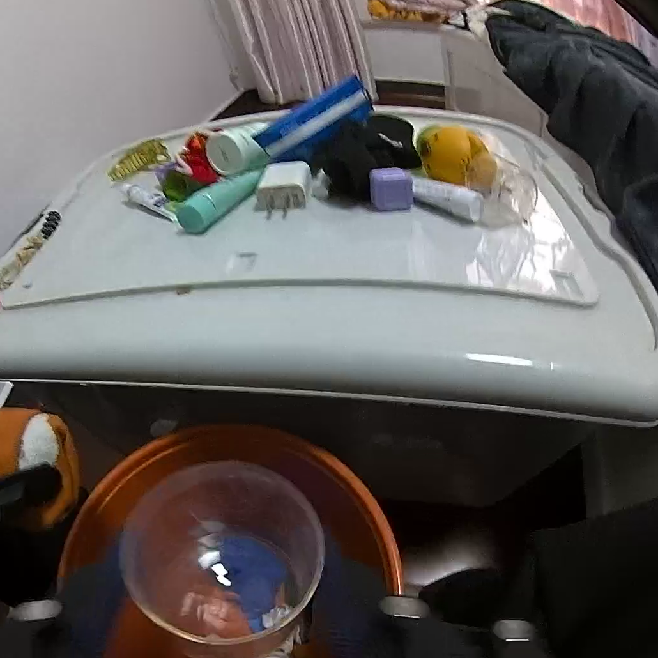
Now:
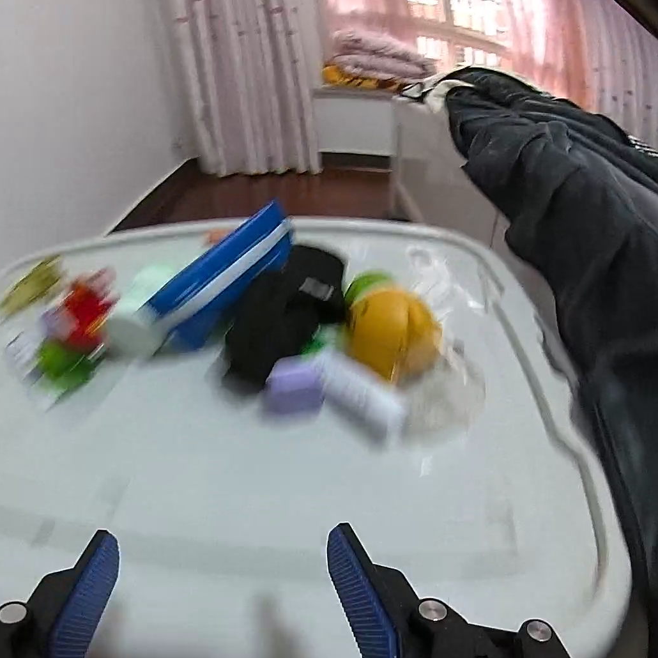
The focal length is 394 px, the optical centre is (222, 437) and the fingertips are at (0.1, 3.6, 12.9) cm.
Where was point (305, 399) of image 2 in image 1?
[401, 187]
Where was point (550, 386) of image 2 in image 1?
[592, 215]
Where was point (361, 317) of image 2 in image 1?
[434, 143]
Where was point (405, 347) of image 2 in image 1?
[471, 158]
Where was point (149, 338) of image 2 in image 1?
[259, 167]
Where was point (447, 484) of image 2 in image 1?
[519, 254]
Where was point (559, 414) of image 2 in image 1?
[601, 231]
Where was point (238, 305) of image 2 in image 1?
[329, 144]
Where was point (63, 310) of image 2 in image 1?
[180, 159]
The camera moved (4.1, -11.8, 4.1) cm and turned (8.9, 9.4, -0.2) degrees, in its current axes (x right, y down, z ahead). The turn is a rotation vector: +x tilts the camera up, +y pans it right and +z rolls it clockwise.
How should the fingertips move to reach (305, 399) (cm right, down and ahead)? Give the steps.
Same point in image 1: (401, 187)
Lens distortion: too large to triangulate
Estimated depth: about 23.3 cm
Right of the camera = (x - centre x) * depth / focal length = (305 - 222) * 23.3 / 394 = 4.9 cm
Down from the camera = (y - centre y) * depth / focal length = (399 - 437) * 23.3 / 394 = -2.2 cm
Offset = (right, down, depth) - fingertips = (4.9, -2.2, 23.3) - (0.1, 3.6, 12.9) = (4.8, -5.8, 10.4) cm
Would closing now pinch that exact spot? no
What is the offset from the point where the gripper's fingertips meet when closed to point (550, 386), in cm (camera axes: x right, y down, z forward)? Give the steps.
Same point in image 1: (592, 215)
Lens distortion: too large to triangulate
Estimated depth: about 21.0 cm
Right of the camera: about 23.9 cm
Down from the camera: about -3.8 cm
Offset = (right, down, depth) - fingertips = (23.9, -3.8, 21.0) - (0.1, 3.6, 12.9) = (23.8, -7.4, 8.1) cm
Would closing now pinch that exact spot? no
